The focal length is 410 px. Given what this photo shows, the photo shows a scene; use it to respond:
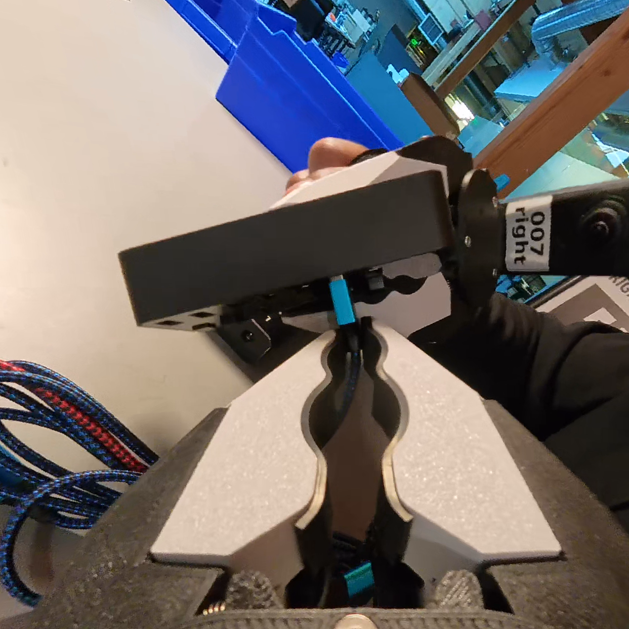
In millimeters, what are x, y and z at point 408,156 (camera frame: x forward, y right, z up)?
(178, 41, 65)

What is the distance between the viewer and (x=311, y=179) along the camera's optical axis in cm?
21.4

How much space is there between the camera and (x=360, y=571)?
6.89 inches

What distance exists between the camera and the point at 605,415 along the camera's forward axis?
32.7 centimetres

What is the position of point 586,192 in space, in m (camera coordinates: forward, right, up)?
(0.195, 0.133, 0.058)

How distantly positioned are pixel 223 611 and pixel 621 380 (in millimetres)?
411

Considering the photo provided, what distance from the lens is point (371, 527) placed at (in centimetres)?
21.4

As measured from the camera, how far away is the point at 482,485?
0.069m

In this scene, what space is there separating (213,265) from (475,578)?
0.106m

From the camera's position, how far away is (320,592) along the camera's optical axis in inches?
6.29

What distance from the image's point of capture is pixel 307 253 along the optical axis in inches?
4.96

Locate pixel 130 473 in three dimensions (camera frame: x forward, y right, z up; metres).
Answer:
(0.131, -0.058, -0.051)

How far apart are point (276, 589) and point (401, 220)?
0.326ft

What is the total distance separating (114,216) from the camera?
10.03 inches

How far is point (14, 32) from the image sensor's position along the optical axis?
1.034 feet

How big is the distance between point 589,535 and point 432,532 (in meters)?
0.026
